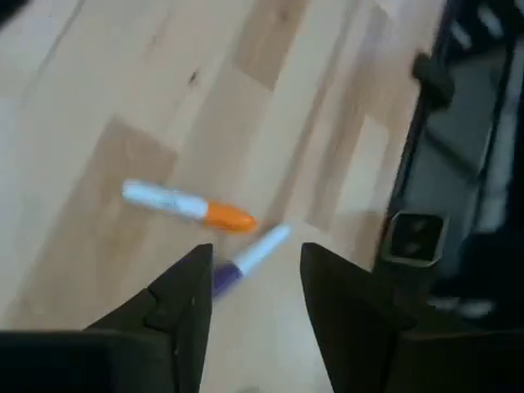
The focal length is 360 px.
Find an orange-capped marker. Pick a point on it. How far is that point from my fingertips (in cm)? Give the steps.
Where the fingertips would meet: at (261, 261), depth ≈ 11.0 cm
Orange-capped marker: at (222, 216), depth ≈ 22.5 cm
Forward = object depth - fingertip depth = 22.5 - 11.0 = 11.5 cm
Right of the fingertips ≈ -1.4 cm
Down from the fingertips ≈ -0.8 cm
Total distance = sqrt(forward^2 + right^2 + down^2) = sqrt(11.5^2 + (-1.4)^2 + (-0.8)^2) = 11.6 cm
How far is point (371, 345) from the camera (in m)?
0.067
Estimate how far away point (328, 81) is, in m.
0.282
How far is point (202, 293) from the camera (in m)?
0.082
